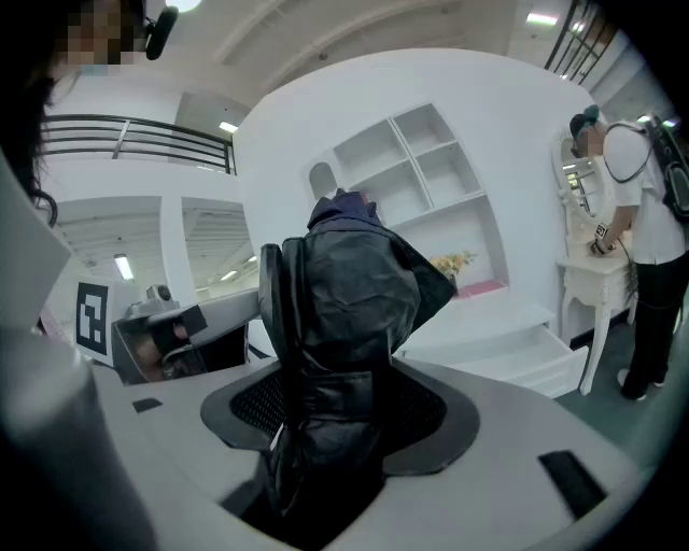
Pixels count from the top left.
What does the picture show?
A wide-angle view of a black gripper holding dark, crumpled material in a white room with built-in shelves, an open drawer and a person standing at a vanity table.
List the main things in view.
Dark crumpled material, shelves, open drawer, yellow flowers, vanity table, mirror, people, railings, black-and-white marker
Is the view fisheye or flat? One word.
Fisheye
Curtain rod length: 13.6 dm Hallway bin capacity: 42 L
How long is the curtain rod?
The curtain rod is 13.6 dm long.
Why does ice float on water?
Ice floats because it is less dense than liquid water.
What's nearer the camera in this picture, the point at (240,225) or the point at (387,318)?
The point at (387,318).
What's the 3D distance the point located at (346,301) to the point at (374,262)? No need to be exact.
28 mm.
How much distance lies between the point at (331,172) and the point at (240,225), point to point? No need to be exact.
2017 mm.
